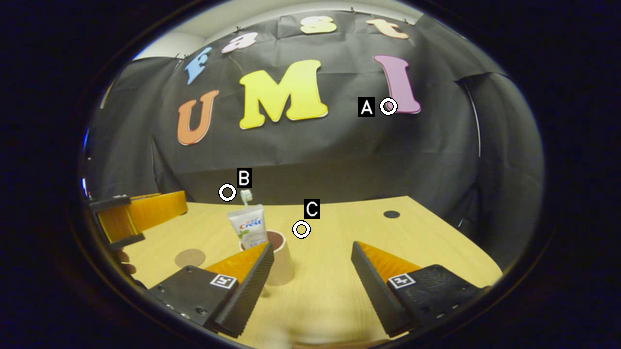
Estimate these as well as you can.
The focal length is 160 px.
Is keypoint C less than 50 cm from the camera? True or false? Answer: True.
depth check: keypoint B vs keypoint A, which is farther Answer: Keypoint B, by depth.
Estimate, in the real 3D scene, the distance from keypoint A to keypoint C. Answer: I'd say 52.3 cm.
